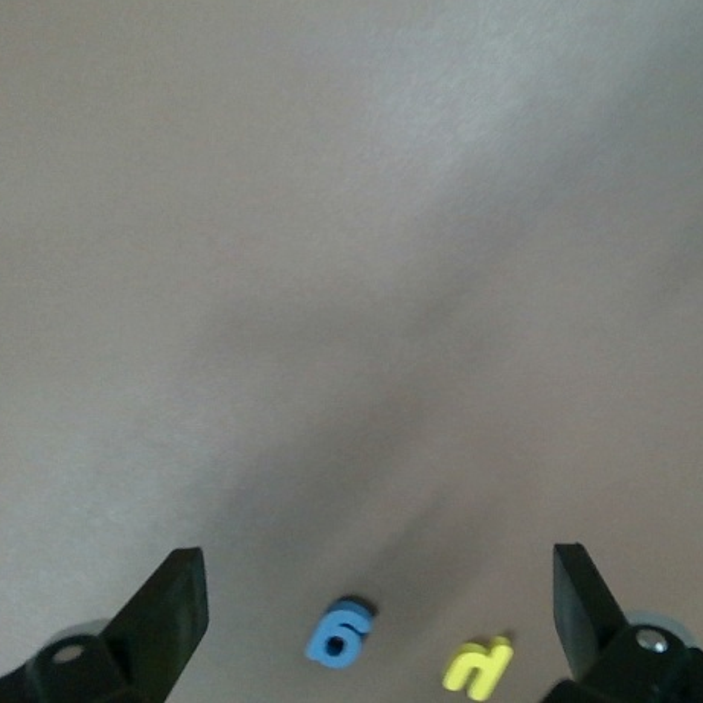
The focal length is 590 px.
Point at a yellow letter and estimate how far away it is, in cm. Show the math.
Location: (478, 665)
Edges: (457, 651), (500, 677)
Apparent span = sqrt((500 - 457)^2 + (677 - 651)^2) = 50 px
Physical span ≈ 2.6 cm
Distance = focal length * physical span / apparent span = 590 * 2.6 / 50 = 30.7 cm
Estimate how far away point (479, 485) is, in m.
0.282
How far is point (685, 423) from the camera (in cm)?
28.1
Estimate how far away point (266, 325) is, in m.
0.267
